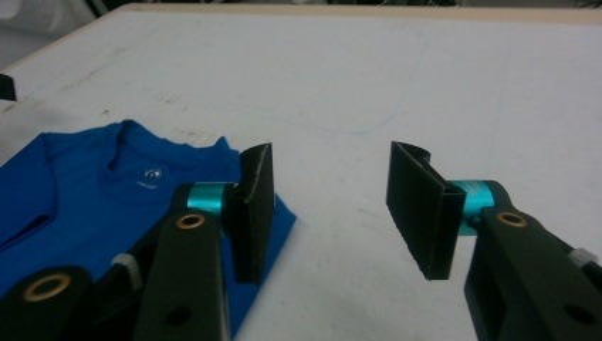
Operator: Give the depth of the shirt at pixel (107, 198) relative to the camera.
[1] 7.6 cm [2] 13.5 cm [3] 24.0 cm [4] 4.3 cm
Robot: 3
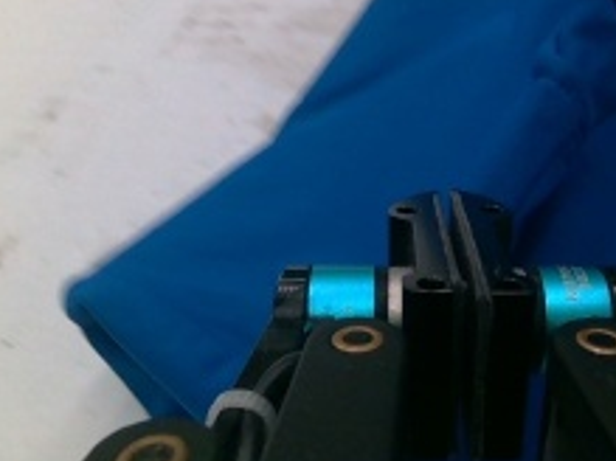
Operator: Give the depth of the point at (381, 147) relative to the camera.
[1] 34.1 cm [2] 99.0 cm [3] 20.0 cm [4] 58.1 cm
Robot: 3
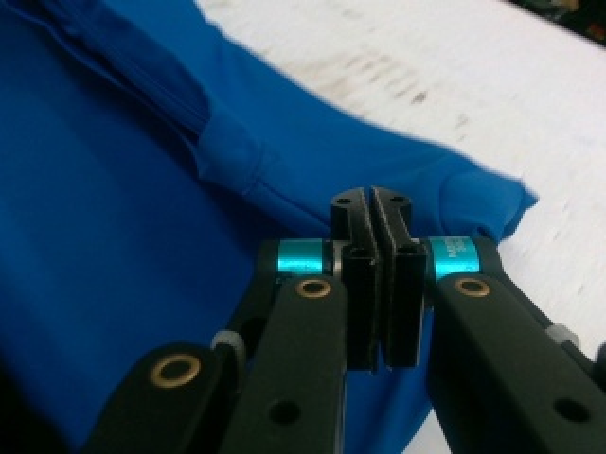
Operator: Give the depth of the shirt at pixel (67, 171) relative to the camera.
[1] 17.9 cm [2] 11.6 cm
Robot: 1
